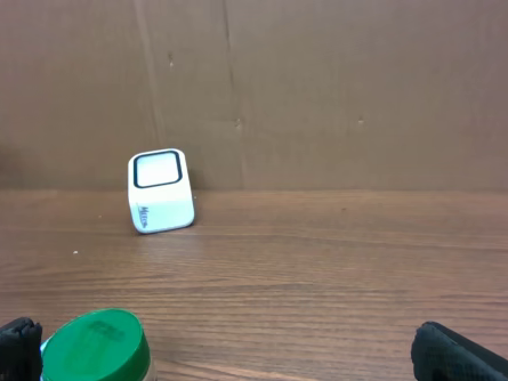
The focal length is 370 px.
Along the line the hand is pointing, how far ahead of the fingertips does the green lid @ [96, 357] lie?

Approx. 9.6 cm.

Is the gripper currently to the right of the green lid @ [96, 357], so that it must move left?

Yes.

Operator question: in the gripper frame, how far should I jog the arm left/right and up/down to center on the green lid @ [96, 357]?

Left: 8.8 cm, down: 11.1 cm.

